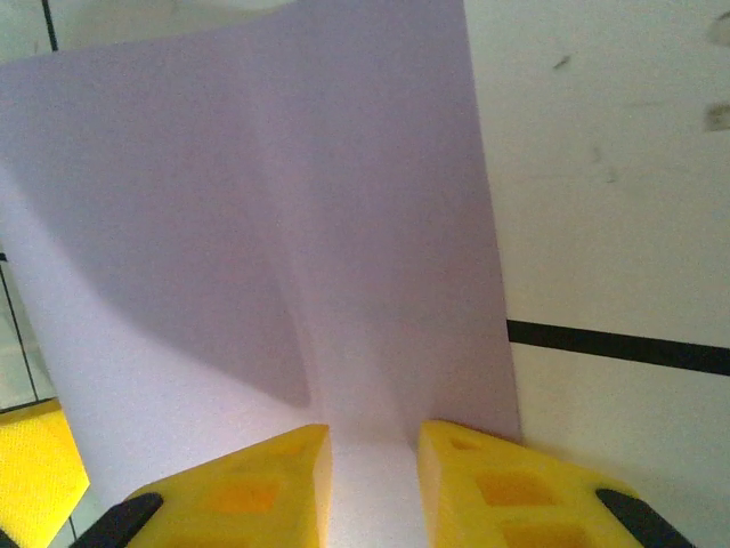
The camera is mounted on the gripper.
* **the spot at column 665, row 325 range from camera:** 2.5 inches
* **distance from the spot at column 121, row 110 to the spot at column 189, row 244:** 1.6 inches
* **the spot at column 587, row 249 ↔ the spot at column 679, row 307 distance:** 0.6 inches
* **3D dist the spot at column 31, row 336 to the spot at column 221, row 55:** 7.2 inches
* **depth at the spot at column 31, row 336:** 8.2 inches
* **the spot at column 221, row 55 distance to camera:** 3.8 inches
